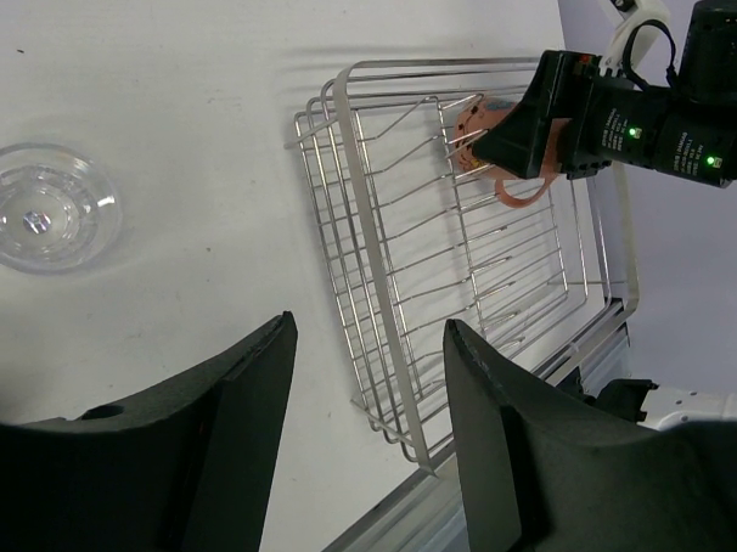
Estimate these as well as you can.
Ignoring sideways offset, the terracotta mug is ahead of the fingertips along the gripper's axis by 32.5 cm.
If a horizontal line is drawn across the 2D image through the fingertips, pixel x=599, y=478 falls below it.
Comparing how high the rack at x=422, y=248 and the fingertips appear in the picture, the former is higher.
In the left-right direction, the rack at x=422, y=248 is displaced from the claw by 3.9 cm right.
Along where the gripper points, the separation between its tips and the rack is 25.2 cm.
